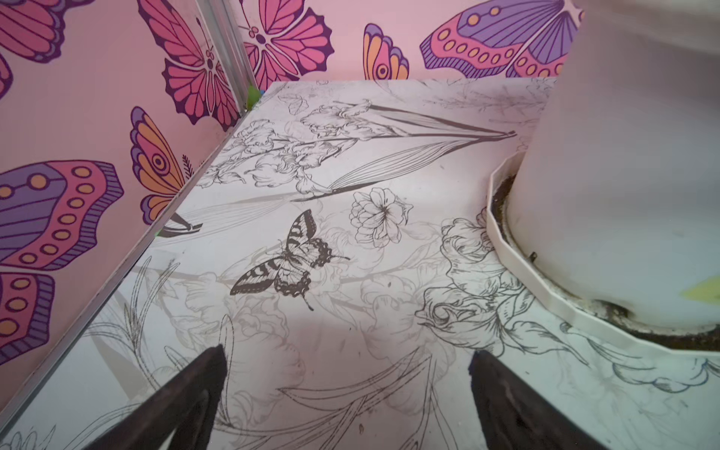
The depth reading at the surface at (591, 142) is 12.2 cm.
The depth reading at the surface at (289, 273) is 19.7 cm.
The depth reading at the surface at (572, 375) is 13.9 cm.
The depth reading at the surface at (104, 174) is 26.0 cm.
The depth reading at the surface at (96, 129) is 25.0 cm.
